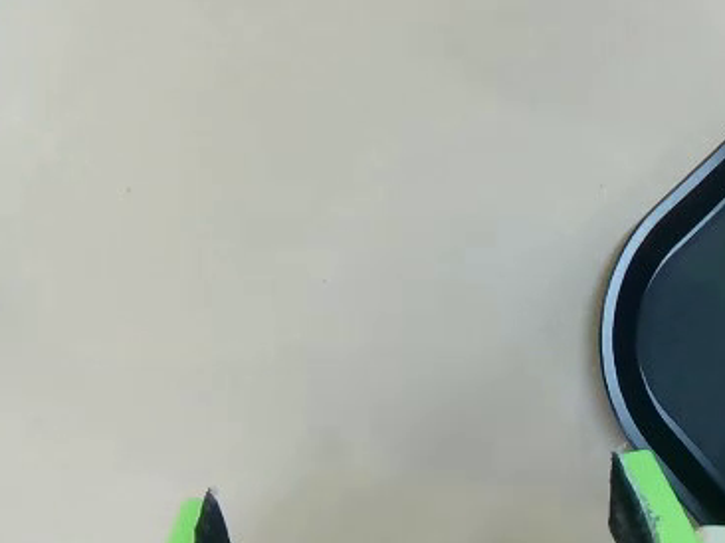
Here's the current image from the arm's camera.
camera range to the point at (105, 193): 275 mm.
farthest of the point at (676, 446) and the point at (62, 391): The point at (62, 391).
the point at (337, 94) depth: 260 mm.
the point at (187, 331) distance from viewpoint: 261 mm.
d(the point at (337, 94), the point at (187, 331)): 104 mm.
the point at (644, 54) depth: 239 mm.
the point at (644, 149) ↔ the point at (62, 391) distance: 240 mm.
Euclidean distance the point at (644, 54) to the point at (676, 446): 140 mm.
